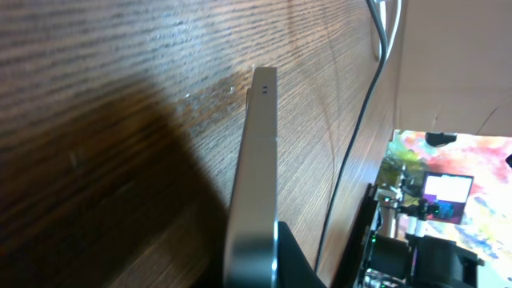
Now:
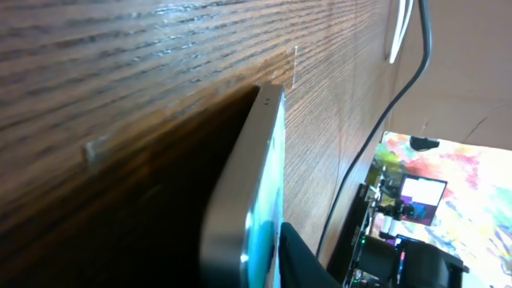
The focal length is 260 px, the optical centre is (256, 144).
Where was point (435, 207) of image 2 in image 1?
[463, 204]
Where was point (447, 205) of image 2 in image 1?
[476, 201]
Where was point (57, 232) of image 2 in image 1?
[55, 212]
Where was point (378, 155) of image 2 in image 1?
[397, 155]
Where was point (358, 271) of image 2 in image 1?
[370, 270]
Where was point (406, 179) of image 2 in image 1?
[428, 177]
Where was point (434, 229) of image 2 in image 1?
[464, 227]
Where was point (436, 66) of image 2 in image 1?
[439, 60]
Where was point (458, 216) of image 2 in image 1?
[489, 212]
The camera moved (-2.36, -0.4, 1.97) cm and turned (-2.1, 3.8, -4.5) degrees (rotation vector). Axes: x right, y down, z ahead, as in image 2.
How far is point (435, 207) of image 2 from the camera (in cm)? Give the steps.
Same point in image 1: (463, 204)
Lens distortion: small
Without the rotation = (463, 204) rotated by (2.1, -3.8, 4.5) degrees = (430, 206)
Parallax in x = 430 - 435 = -5 px, too small to triangulate
Depth ~ 216.1 cm
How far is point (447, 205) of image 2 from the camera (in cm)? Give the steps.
Same point in image 1: (476, 201)
Lens distortion: small
Without the rotation = (476, 201) rotated by (2.1, -3.8, 4.5) degrees = (442, 204)
Parallax in x = 442 - 447 = -5 px, too small to triangulate
Depth ~ 218.1 cm
